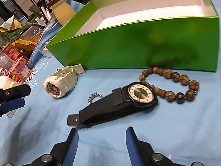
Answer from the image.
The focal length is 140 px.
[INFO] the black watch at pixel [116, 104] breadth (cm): 3
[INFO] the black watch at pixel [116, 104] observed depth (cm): 15
